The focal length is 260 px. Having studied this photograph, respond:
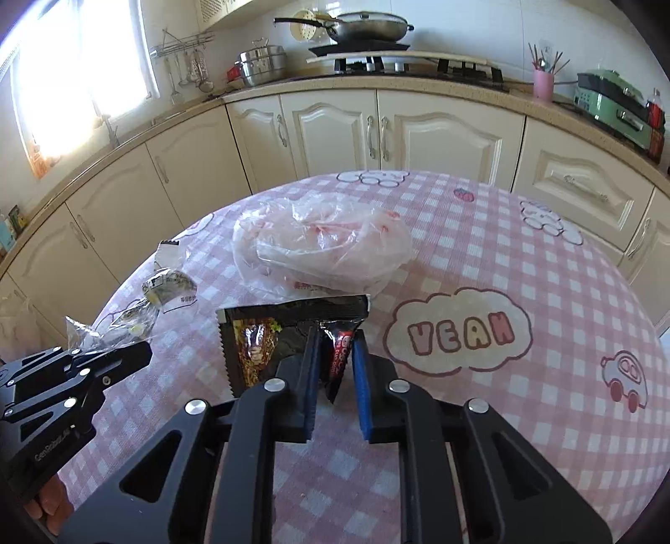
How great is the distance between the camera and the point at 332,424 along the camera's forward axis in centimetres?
11.2

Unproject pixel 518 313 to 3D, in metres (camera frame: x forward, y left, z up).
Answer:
(0.137, -0.121, -0.027)

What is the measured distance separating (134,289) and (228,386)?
0.160m

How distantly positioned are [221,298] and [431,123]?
65.3 cm

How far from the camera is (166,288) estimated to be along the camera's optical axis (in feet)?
0.451

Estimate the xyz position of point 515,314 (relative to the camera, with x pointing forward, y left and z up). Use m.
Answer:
(0.137, -0.118, -0.028)

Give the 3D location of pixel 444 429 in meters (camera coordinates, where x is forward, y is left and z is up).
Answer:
(0.063, -0.034, -0.049)

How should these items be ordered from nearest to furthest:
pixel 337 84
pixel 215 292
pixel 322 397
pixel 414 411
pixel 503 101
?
pixel 414 411, pixel 322 397, pixel 215 292, pixel 503 101, pixel 337 84

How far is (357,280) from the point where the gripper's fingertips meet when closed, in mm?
34

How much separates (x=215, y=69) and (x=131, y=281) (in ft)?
5.958

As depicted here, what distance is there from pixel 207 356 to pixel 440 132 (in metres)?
0.691

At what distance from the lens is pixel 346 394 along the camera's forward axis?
123 millimetres

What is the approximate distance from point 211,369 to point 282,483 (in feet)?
0.267

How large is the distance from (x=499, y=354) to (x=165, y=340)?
223 mm

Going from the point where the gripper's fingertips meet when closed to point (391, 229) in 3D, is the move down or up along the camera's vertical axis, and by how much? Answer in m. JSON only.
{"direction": "up", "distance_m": 0.060}

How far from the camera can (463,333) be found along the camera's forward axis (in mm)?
136

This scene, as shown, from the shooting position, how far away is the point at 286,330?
0.135m

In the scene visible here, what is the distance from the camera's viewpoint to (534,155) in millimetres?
426

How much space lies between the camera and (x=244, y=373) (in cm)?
12.8

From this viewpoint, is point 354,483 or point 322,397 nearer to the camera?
point 354,483

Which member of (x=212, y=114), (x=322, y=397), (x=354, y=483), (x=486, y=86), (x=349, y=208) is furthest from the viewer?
(x=212, y=114)

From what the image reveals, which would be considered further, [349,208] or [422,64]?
[422,64]

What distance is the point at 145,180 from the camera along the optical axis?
0.838m

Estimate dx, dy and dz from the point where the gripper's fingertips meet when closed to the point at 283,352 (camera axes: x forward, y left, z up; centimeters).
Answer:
(0.0, 2.8, -0.6)

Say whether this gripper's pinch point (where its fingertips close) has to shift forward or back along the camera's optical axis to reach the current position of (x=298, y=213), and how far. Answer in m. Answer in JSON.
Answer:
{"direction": "forward", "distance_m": 0.021}

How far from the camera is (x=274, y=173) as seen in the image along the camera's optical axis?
3.703 feet

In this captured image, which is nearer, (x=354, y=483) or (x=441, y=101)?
(x=354, y=483)
